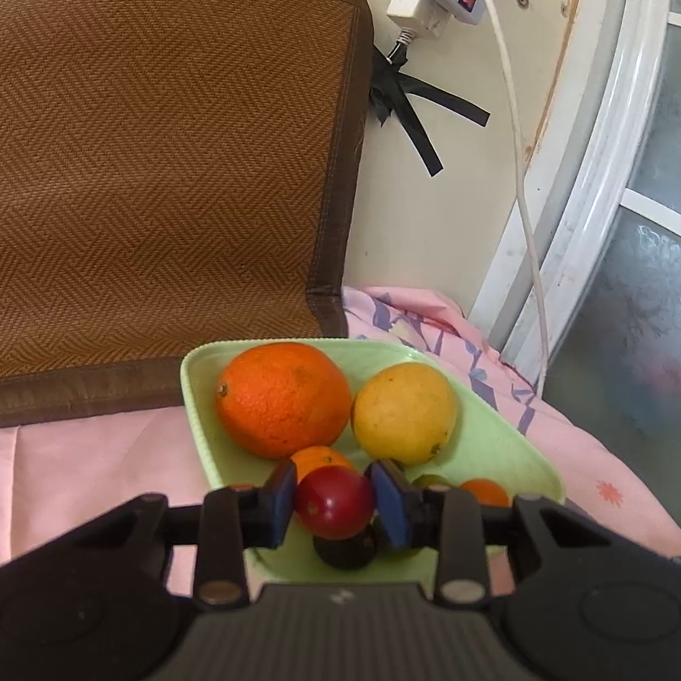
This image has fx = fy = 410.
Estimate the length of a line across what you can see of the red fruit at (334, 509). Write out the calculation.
Real span ≈ 2.6 cm
Opposite edges: (332, 465), (336, 540)
Span in pixels = √((336 - 332)² + (540 - 465)²) = 75 px
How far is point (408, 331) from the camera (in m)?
0.397
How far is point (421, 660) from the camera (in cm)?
4.5
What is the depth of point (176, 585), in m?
0.143
